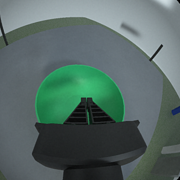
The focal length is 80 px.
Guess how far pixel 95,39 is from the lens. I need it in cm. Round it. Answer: 41 cm.
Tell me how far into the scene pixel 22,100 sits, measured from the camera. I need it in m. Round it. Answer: 0.16 m.
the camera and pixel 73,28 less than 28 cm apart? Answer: No.
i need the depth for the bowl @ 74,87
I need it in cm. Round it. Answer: 21 cm.
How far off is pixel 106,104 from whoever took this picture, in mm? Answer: 201 mm.
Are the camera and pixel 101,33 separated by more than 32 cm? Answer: Yes.
